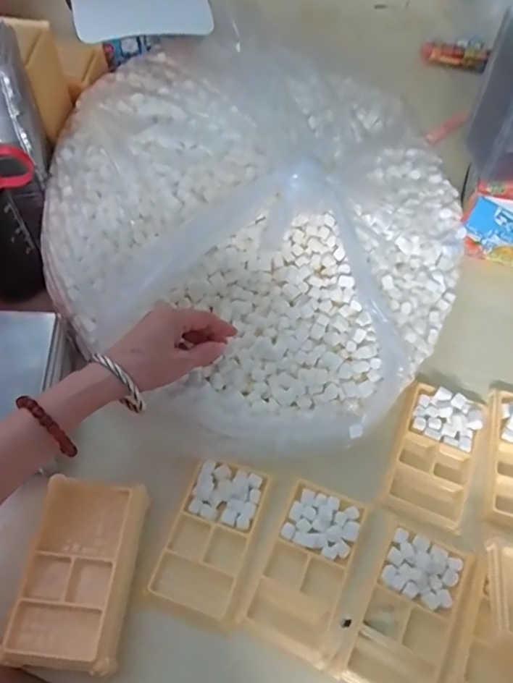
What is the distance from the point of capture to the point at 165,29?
57.5cm

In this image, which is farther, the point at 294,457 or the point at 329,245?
the point at 329,245

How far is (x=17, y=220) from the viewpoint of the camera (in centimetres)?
53.4

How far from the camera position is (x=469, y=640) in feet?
1.414

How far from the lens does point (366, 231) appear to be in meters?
0.558

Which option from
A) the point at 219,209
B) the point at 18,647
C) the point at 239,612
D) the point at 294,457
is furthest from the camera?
the point at 219,209

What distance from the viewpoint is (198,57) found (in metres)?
0.606

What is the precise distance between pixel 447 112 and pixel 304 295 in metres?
0.428

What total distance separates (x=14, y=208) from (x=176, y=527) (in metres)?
0.340

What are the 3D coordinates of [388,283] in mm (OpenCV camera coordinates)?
(136, -60, 555)

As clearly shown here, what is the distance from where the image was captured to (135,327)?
462 mm

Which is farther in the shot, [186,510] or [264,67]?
[264,67]

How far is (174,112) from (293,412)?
352mm

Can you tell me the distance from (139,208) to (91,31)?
207 millimetres

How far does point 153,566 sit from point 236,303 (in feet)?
0.877

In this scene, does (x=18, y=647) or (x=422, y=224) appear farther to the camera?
(x=422, y=224)

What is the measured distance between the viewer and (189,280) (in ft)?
1.802

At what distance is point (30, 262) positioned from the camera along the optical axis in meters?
0.577

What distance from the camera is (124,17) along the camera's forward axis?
0.573 metres

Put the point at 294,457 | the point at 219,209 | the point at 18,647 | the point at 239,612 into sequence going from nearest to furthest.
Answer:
1. the point at 18,647
2. the point at 239,612
3. the point at 294,457
4. the point at 219,209

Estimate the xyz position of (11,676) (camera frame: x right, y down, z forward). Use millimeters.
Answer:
(-188, 257, 413)

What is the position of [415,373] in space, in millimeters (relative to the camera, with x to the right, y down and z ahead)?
(161, 33, 545)

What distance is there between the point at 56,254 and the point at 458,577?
471mm
